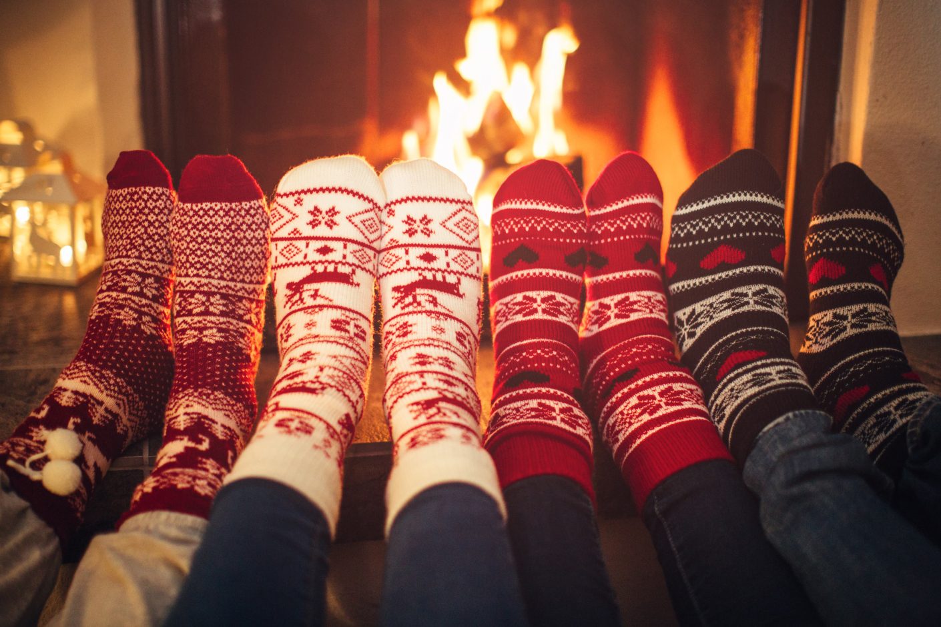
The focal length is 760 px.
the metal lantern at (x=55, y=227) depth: 38.8 inches
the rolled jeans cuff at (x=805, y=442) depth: 22.1 inches
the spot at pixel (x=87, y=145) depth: 42.2 inches
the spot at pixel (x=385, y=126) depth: 41.7 inches
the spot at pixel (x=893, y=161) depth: 35.3 inches
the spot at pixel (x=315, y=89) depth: 39.5 inches
